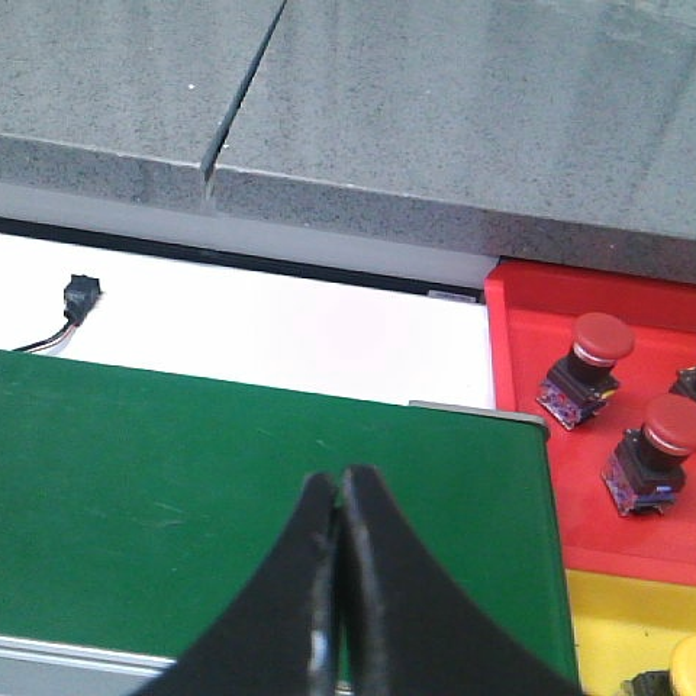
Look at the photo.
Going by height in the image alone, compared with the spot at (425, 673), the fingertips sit higher.
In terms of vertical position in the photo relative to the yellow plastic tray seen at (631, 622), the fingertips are further up.
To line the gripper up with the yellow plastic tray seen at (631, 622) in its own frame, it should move 154 millimetres right and 210 millimetres down.
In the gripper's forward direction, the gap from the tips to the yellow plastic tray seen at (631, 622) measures 210 millimetres.
